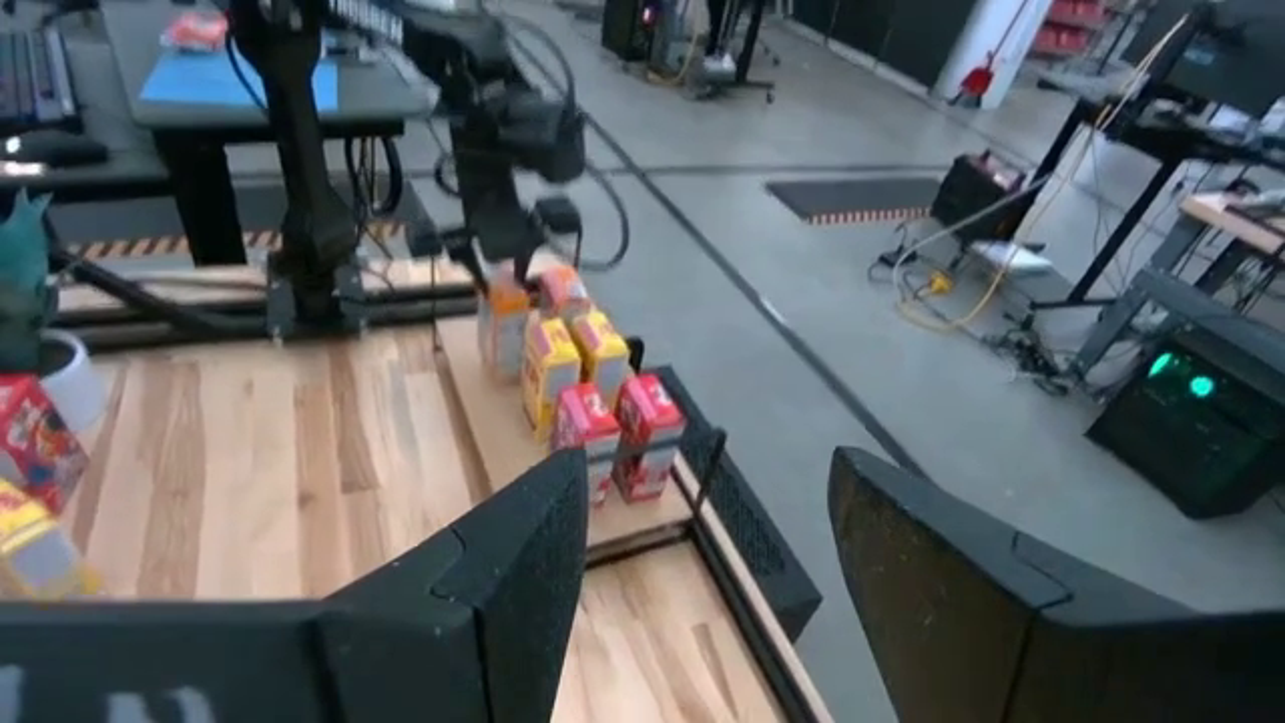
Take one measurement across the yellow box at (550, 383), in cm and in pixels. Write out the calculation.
Actual span ≈ 14.1 cm
Edge pixels: (546, 439), (556, 321)
Span in the image = √((556 − 546)² + (439 − 321)²) = 118 px
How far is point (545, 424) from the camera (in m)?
0.755
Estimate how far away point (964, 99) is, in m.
6.057
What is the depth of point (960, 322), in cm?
298.2
